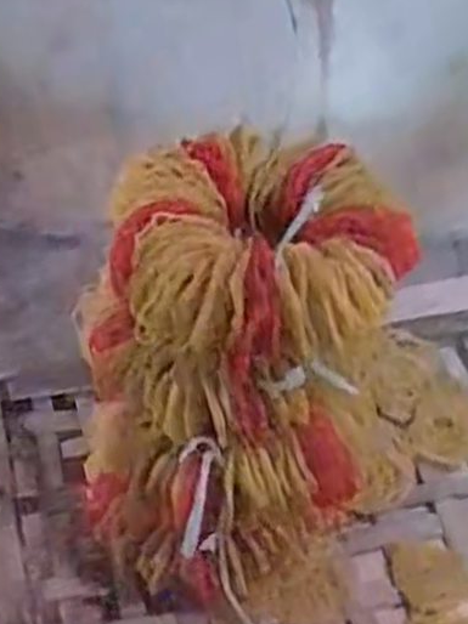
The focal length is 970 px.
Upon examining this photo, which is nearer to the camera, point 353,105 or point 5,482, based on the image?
point 5,482

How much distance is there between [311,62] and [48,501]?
1.072 meters

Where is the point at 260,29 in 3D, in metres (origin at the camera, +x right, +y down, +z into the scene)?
(0.042, -0.441, 1.559)

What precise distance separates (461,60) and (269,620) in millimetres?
1132

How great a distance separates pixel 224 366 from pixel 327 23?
1.116m

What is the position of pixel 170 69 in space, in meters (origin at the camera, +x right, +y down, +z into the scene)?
(-0.103, -0.394, 1.620)

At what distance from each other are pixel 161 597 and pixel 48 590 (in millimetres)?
80

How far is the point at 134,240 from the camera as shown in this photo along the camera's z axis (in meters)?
0.557

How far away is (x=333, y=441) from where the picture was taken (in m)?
0.598

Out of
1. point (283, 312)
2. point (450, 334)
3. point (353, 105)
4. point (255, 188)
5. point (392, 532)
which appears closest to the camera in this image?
point (283, 312)

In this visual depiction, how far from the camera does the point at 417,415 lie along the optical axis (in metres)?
0.757

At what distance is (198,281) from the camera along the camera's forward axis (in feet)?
1.733

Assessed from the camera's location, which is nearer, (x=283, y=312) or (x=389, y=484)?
(x=283, y=312)

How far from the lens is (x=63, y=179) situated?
1.801m

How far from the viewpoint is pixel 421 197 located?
66.77 inches

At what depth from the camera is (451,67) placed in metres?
1.556

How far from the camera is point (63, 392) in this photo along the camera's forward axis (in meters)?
0.773

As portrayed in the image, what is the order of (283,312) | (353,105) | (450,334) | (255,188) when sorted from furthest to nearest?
(353,105) > (450,334) > (255,188) > (283,312)

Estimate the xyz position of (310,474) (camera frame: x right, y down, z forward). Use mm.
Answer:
(47, 101, 592)

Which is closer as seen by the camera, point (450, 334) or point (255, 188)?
point (255, 188)

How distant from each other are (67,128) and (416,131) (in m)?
0.594

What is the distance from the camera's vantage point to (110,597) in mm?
657

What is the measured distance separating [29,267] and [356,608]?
1.315 meters
